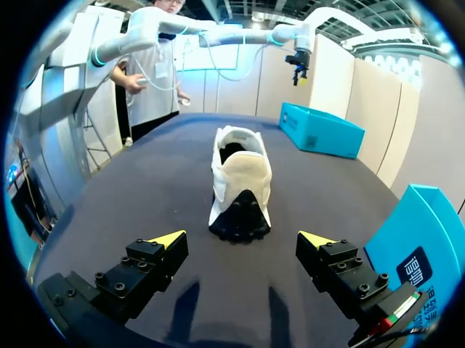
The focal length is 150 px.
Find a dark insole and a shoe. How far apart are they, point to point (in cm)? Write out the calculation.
Dark insole: at (231, 148), depth ≈ 24.9 cm
Shoe: at (240, 217), depth ≈ 18.0 cm
Difference in the image plane ≈ 9.8 cm
Depth difference = 24.9 - 18.0 = 6.9 cm
Total distance = √(difference in the image plane² + depth difference²) = √(9.8² + 6.9²) = 12.0 cm
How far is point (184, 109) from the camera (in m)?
1.915
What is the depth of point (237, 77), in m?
1.693
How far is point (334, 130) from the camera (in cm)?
48.0
